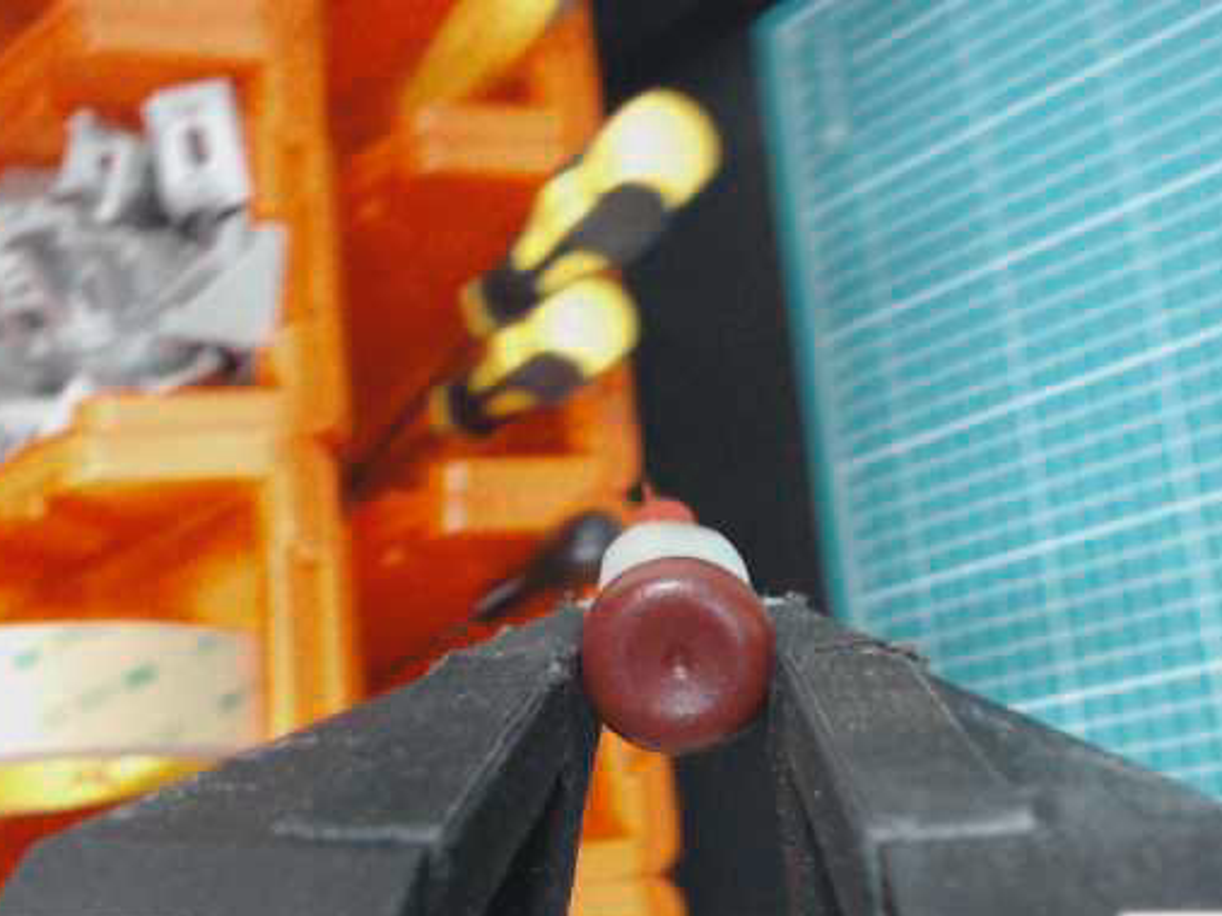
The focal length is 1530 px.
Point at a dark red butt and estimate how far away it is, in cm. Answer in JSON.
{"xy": [676, 656], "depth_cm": 13.9}
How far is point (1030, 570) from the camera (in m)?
0.507
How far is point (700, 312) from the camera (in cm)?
62.4
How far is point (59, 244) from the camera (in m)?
0.360
